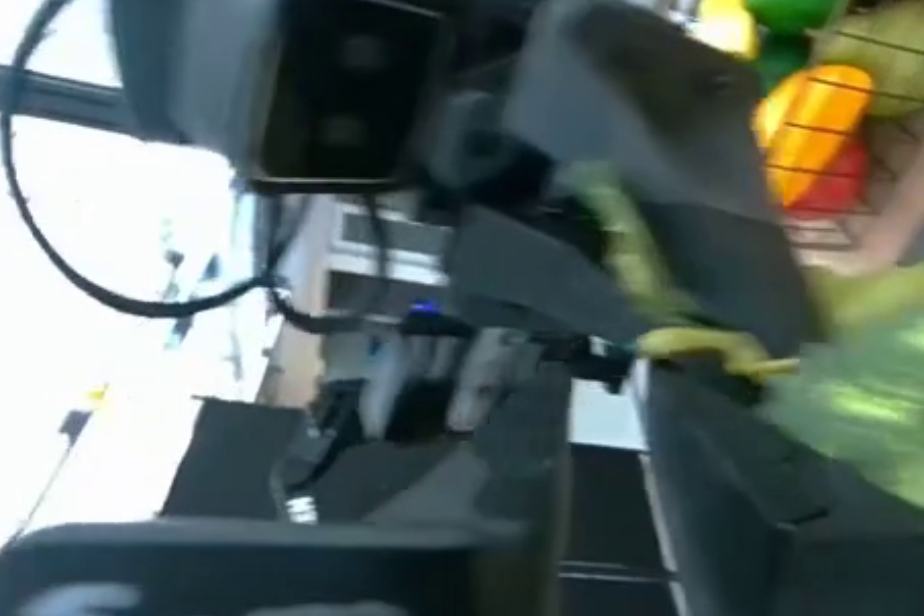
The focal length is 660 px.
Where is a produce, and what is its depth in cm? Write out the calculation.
Location: (902, 41)
Edges: (882, 6), (911, 110)
Size in pixels = √((911 − 882)² + (110 − 6)²) = 108 px
Real size ≈ 6.9 cm
Distance from the camera = focal length × real size ÷ size in pixels = 660 × 6.9 ÷ 108 = 42.2 cm
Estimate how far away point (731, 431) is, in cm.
7.7
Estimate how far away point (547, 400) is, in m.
0.086
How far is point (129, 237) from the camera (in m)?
3.529
